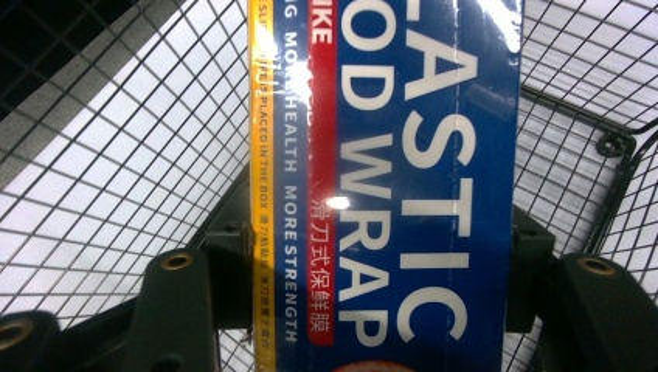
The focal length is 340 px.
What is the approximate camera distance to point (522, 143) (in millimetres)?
213

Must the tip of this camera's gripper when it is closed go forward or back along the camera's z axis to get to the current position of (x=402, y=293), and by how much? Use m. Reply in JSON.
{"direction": "back", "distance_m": 0.051}

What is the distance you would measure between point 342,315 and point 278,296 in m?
0.01

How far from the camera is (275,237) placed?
0.06 metres

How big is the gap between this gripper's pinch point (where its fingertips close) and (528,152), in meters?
0.15

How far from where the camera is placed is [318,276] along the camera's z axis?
0.198 feet

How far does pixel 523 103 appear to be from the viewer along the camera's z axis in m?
0.22

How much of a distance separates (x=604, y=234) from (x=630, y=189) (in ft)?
0.11

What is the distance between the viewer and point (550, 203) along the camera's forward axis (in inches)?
7.87

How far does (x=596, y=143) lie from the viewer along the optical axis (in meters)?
0.21

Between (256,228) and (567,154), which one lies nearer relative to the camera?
(256,228)

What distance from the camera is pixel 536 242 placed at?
0.06m

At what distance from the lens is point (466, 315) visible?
0.06 m

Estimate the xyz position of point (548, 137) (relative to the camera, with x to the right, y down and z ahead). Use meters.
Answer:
(0.140, -0.031, 0.213)

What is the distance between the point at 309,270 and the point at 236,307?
0.02 m

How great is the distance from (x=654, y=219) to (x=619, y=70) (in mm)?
97

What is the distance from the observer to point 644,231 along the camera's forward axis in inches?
7.54

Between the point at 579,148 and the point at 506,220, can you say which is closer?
the point at 506,220

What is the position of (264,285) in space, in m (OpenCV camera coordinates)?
(-0.012, 0.018, 0.061)

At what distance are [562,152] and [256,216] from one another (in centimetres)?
21.9

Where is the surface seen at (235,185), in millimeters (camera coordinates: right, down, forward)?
(-63, 0, 229)

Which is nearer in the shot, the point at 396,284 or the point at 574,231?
the point at 396,284

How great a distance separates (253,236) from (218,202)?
17.5 cm

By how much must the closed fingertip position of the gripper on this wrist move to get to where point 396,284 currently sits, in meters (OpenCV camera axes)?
(0.003, 0.011, -0.052)

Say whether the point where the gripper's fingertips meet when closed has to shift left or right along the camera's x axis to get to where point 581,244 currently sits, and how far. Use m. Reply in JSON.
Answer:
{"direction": "right", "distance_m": 0.135}
